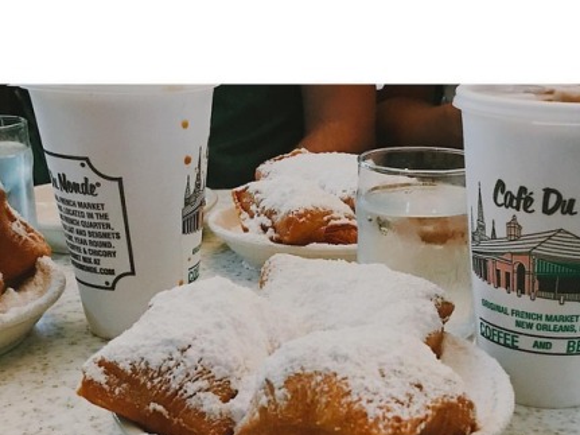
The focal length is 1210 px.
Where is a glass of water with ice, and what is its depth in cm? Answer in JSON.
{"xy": [419, 220], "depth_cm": 62.4}
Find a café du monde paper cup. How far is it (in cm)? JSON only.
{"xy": [127, 190], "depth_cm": 57.7}
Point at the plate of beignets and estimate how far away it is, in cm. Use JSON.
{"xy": [300, 388], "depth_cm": 44.6}
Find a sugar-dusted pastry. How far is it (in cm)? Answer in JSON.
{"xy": [353, 403], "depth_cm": 43.7}
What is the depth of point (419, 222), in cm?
62.5
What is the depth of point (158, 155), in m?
0.576
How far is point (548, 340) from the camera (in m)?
0.535
